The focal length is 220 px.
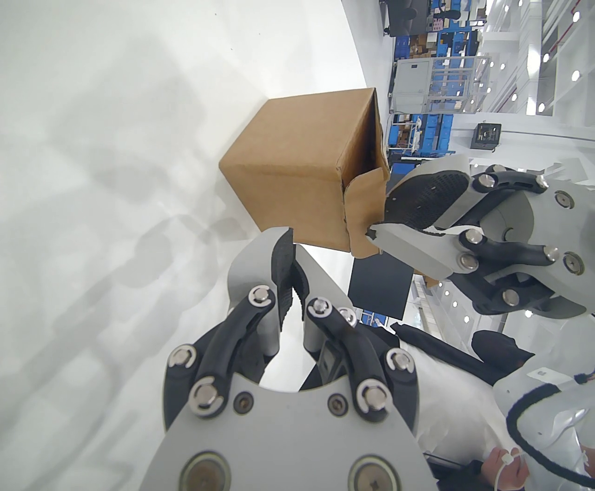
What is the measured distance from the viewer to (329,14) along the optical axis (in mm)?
244

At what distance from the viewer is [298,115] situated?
15.0 cm

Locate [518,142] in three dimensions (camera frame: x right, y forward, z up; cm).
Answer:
(623.9, 556.7, 292.3)

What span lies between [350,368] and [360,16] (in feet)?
11.93

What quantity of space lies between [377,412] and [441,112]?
7.81 metres

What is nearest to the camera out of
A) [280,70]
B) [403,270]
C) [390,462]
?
[390,462]

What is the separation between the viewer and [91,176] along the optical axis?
84 millimetres

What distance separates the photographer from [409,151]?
21.486ft

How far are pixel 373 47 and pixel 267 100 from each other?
14.130 ft

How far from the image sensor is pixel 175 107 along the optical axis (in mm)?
111

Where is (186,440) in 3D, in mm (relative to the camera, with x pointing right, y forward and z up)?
(-25, 51, -47)

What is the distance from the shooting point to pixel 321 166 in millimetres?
117

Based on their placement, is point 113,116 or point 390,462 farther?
point 113,116

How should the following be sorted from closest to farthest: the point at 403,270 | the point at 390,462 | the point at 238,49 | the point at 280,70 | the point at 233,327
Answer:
the point at 390,462
the point at 233,327
the point at 238,49
the point at 280,70
the point at 403,270

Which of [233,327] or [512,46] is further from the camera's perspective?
[512,46]

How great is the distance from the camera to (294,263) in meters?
0.11

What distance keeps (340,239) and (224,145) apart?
0.10m

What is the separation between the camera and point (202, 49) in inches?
4.59

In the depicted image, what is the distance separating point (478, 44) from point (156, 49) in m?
8.88

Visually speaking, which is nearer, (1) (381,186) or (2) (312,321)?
(2) (312,321)

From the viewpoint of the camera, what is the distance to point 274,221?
0.17 m

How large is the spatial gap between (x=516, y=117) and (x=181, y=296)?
352.77 inches

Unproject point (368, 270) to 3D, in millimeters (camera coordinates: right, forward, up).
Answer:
(417, 1179, -118)
